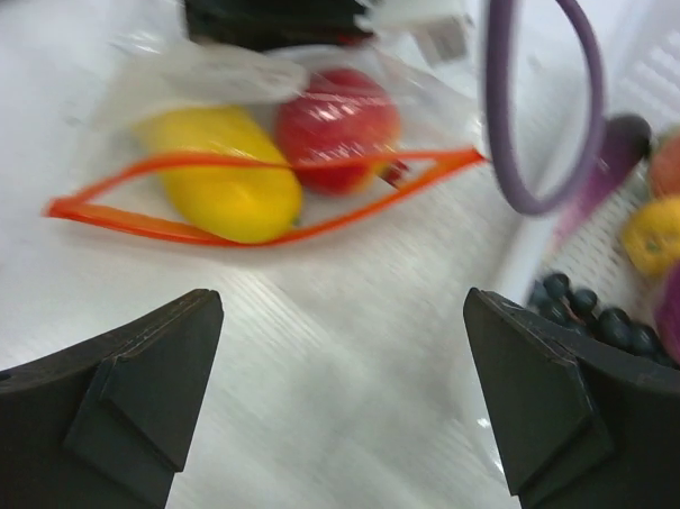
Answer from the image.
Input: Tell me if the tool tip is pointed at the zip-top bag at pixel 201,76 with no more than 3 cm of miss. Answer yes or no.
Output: no
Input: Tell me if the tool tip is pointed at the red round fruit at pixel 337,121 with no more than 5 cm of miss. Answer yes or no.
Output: yes
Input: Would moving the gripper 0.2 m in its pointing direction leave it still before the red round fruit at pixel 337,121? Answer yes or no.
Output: no
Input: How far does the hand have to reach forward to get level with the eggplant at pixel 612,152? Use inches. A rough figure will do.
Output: approximately 7 in
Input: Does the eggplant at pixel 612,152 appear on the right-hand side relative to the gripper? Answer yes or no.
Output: yes
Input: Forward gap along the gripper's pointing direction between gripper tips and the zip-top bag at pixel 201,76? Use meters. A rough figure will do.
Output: approximately 0.12 m
